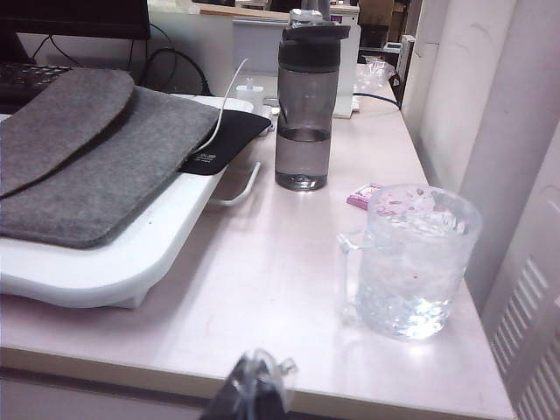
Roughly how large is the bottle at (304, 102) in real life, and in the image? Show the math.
Physical size ≈ 19.1 cm
Edge pixels: (292, 189), (316, 24)
Apparent size = √((316 - 292)² + (189 - 24)²) = 167 px
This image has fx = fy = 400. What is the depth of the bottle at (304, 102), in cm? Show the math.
Distance from the camera = focal length · physical size / apparent size = 400 · 19.1 / 167 = 45.7 cm
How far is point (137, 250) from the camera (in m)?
0.29
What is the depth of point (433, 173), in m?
0.65
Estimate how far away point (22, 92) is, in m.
0.53
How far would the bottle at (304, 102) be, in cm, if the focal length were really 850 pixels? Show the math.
Distance from the camera = focal length · physical size / apparent size = 850 · 19.1 / 167 = 97.2 cm
